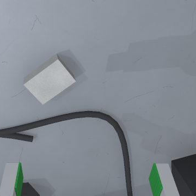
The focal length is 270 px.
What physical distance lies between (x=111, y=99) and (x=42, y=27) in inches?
3.44

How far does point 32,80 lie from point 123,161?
0.132m

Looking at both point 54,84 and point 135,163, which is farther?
point 135,163

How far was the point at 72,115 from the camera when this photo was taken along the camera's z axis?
229mm

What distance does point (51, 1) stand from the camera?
0.601ft

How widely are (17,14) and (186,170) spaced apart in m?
0.218

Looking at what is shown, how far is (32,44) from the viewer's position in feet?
0.641

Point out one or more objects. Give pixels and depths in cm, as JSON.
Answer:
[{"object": "block", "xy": [49, 79], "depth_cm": 20.0}]

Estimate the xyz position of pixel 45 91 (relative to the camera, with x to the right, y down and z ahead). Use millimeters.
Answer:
(-41, -5, 204)

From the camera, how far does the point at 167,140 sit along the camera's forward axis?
277 millimetres

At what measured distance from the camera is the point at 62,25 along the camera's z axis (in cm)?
19.4

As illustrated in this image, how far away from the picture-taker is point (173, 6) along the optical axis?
20.7cm

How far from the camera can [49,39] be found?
19.6 cm

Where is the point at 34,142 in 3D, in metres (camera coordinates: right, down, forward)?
(-0.058, 0.041, 0.241)

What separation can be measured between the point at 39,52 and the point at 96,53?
0.044m

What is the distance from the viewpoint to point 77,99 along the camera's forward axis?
0.228 meters
